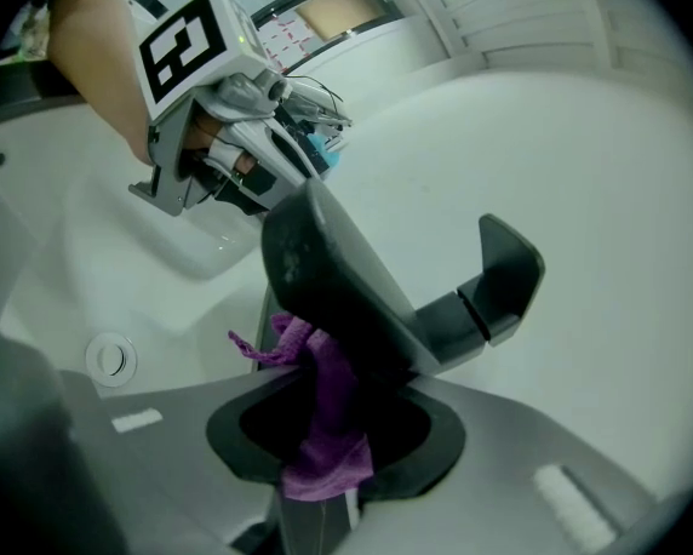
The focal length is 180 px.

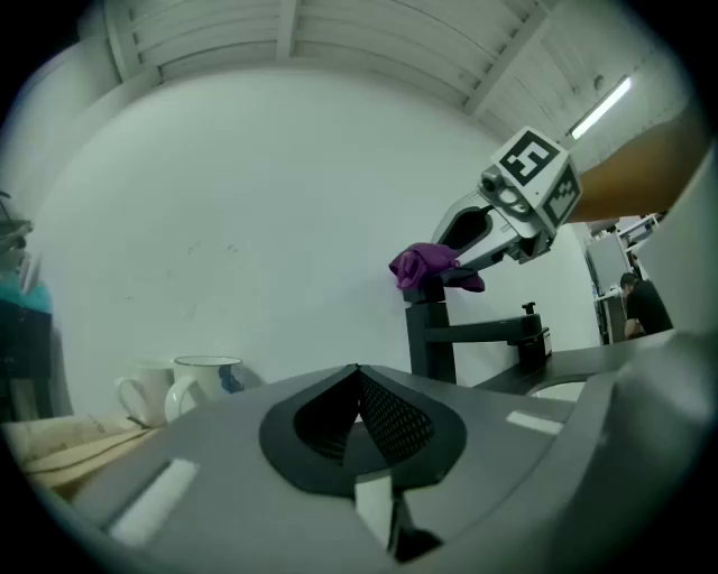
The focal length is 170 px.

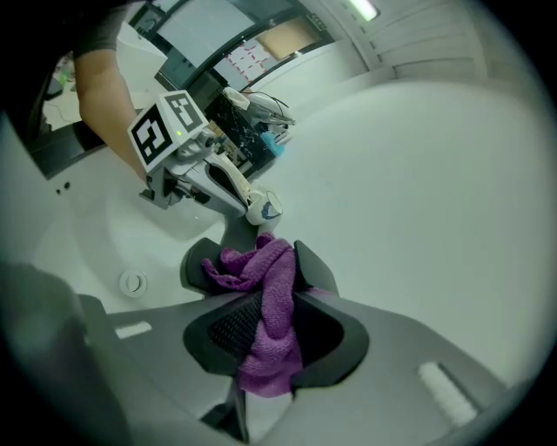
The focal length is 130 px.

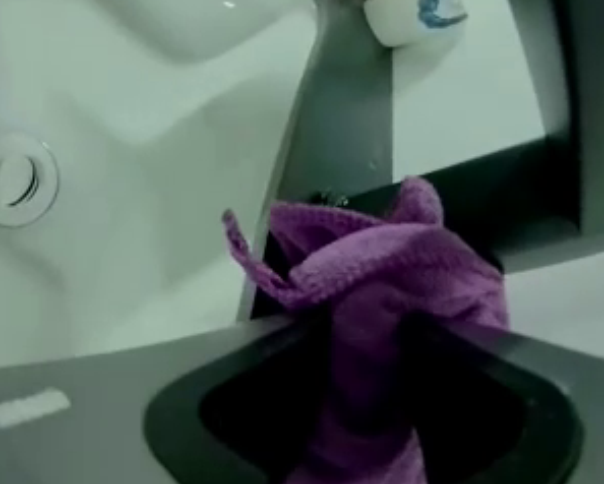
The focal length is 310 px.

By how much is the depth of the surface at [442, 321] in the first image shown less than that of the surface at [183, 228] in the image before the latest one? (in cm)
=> 18.1
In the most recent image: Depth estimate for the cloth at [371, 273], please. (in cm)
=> 10.6
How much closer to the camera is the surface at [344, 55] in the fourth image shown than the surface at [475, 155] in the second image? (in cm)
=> 35.4
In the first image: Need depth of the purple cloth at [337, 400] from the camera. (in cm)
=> 9.2
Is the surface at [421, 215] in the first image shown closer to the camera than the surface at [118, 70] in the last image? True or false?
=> false
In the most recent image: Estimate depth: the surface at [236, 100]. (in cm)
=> 21.1
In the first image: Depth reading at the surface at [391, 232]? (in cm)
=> 30.5
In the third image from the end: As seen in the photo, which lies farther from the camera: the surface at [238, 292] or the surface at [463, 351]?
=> surface at [463, 351]
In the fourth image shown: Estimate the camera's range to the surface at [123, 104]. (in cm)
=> 20.6
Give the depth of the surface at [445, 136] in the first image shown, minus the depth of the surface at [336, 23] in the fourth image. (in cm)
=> 20.3
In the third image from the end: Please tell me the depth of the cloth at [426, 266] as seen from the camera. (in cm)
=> 17.9
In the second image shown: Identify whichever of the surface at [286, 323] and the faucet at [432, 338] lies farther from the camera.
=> surface at [286, 323]
